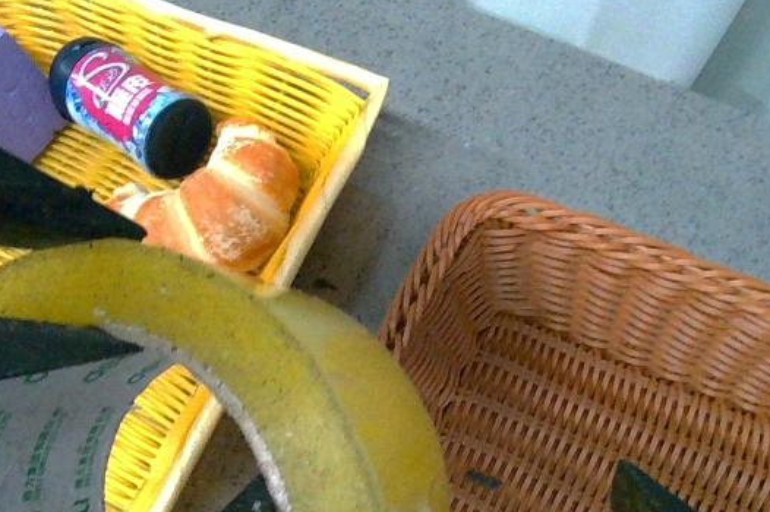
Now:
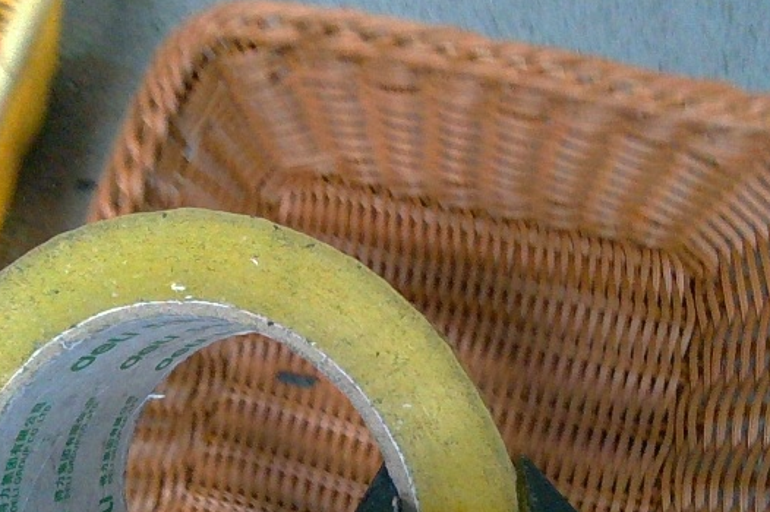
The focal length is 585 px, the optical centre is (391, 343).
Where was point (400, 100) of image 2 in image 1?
[608, 281]
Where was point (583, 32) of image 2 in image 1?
[738, 238]
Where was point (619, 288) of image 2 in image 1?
[756, 454]
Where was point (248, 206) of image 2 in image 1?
[463, 332]
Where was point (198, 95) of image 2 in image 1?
[463, 254]
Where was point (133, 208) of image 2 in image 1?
[412, 329]
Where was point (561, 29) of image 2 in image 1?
[721, 232]
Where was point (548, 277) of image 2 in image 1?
[697, 433]
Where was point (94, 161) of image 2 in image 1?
[334, 268]
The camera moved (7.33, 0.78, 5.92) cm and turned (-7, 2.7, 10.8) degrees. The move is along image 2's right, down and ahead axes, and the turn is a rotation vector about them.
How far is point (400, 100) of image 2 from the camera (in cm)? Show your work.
In image 1: (608, 281)
Lens distortion: small
Without the rotation = (608, 281) rotated by (7, -2.7, -10.8) degrees = (560, 172)
Disparity in x = 560 - 400 = 160 px
Pixels from centre = 560 - 391 = 169 px
Depth = (focal length * move right - pixels from centre * move ahead) / disparity = (585 * 7.33 - 169 * 5.92) / 160 = (4288.05 - 1000.48) / 160 = 3287.57 / 160 = 20.5 cm
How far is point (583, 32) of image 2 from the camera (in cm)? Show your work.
In image 1: (738, 238)
Lens distortion: small
Without the rotation = (738, 238) rotated by (7, -2.7, -10.8) degrees = (681, 104)
Disparity in x = 681 - 583 = 98 px
Pixels from centre = 681 - 391 = 290 px
Depth = (focal length * move right - pixels from centre * move ahead) / disparity = (585 * 7.33 - 290 * 5.92) / 98 = (4288.05 - 1716.8) / 98 = 2571.25 / 98 = 26.2 cm
